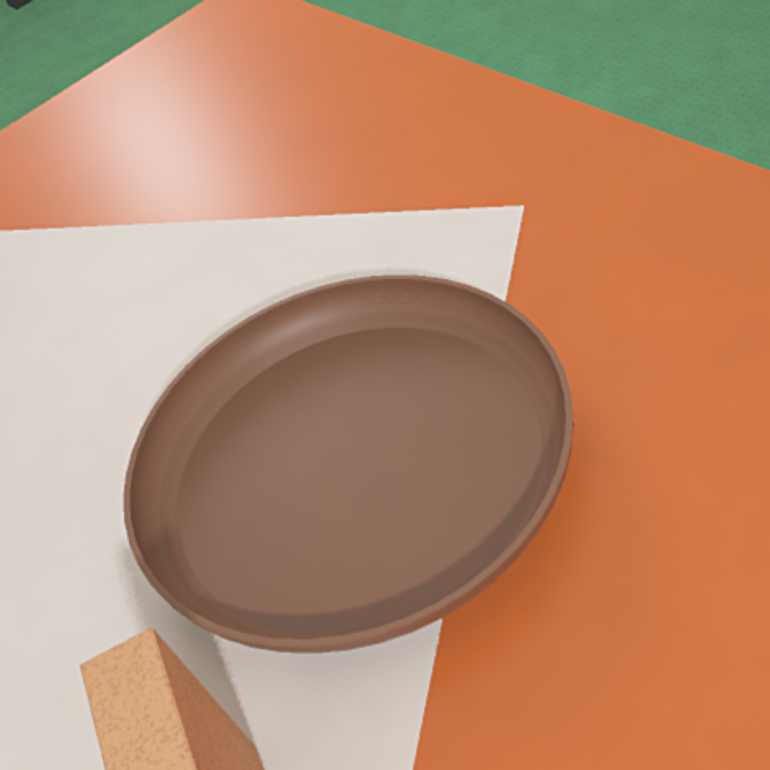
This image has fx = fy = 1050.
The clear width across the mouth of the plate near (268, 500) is 7in.
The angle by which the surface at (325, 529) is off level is 0°.
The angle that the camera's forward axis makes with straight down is 44°.
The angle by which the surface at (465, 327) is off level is 41°.
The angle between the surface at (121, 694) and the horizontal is 0°.
